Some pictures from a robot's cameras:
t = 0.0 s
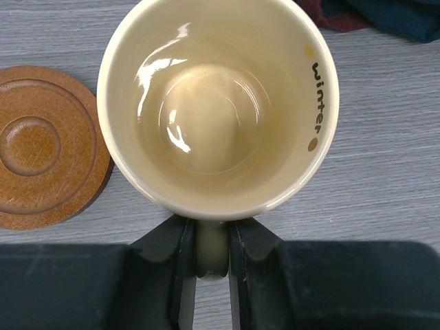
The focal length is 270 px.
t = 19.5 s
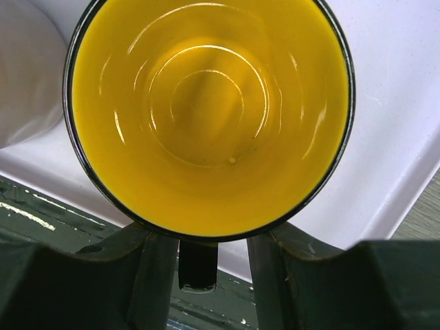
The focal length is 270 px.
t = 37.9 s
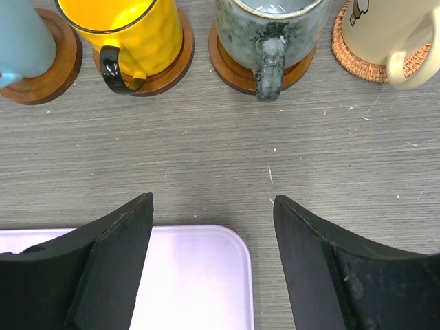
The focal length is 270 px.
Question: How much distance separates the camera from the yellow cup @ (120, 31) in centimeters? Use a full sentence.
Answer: Measured from the camera, the yellow cup @ (120, 31) is 19.7 cm away.

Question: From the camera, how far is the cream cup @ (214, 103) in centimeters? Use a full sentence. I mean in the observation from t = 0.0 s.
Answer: The camera sees the cream cup @ (214, 103) at a depth of 13.9 cm.

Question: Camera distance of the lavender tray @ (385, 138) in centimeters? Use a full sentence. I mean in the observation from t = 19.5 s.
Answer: The lavender tray @ (385, 138) has a depth from the camera of 17.4 cm.

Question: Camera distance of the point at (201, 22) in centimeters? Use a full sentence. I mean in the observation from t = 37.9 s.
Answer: From the lens, the point at (201, 22) is about 29.2 cm away.

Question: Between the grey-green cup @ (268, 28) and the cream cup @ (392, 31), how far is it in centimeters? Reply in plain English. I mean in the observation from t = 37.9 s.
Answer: Straight-line distance, the cream cup @ (392, 31) to the grey-green cup @ (268, 28): 10.8 cm.

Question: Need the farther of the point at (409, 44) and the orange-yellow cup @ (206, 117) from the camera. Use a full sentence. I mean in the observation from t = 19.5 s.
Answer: Of the point at (409, 44) and the orange-yellow cup @ (206, 117), the camera is farther from the point at (409, 44).

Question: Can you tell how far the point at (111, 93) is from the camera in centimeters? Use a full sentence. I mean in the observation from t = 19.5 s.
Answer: The point at (111, 93) appears at a camera distance of 10.2 cm.

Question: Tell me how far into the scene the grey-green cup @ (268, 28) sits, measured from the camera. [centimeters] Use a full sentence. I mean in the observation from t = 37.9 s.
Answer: Measured from the camera, the grey-green cup @ (268, 28) is 19.2 cm away.

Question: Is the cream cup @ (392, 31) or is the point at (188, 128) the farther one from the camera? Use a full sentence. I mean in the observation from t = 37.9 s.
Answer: Given the cream cup @ (392, 31) and the point at (188, 128), the farther one from the lens is the point at (188, 128).

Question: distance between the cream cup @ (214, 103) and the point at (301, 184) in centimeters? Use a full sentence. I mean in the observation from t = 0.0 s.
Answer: As the crow flies, the cream cup @ (214, 103) to the point at (301, 184) is 6.7 cm.

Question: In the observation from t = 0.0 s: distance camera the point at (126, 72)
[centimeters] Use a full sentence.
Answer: The camera is separated from the point at (126, 72) by 10.3 cm.

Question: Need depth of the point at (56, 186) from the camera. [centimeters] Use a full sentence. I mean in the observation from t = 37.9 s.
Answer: The camera sees the point at (56, 186) at a depth of 28.6 cm.

